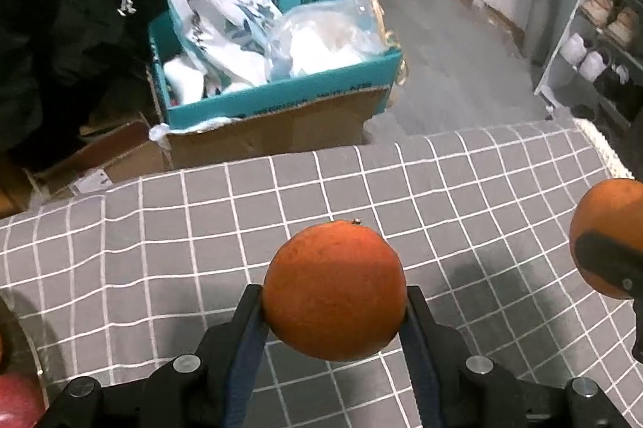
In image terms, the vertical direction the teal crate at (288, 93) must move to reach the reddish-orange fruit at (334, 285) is down.
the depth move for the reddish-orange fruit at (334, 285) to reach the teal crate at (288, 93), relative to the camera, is farther
